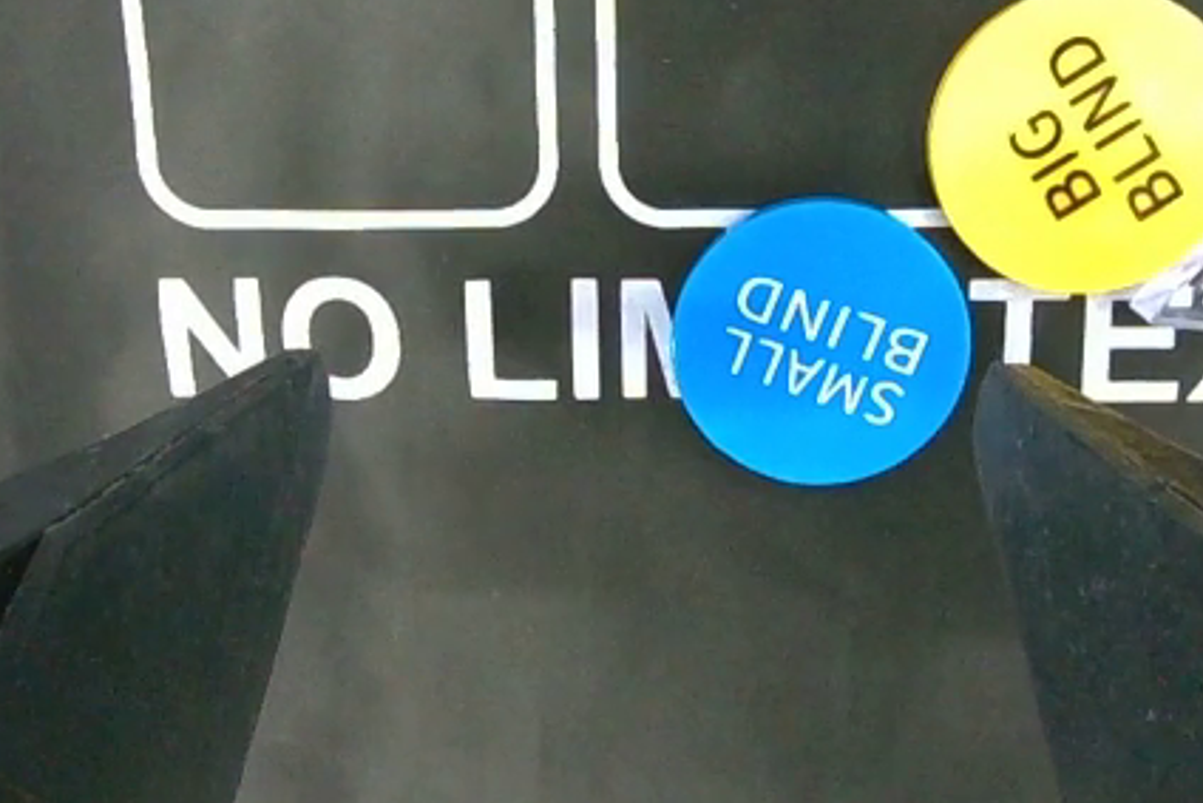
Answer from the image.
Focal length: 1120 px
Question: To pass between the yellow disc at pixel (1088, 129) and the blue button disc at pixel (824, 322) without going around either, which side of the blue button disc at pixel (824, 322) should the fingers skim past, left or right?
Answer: Right

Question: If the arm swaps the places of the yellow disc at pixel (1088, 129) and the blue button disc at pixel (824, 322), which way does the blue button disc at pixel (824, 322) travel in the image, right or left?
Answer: Right

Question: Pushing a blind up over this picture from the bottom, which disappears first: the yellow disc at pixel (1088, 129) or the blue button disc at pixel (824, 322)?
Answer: The blue button disc

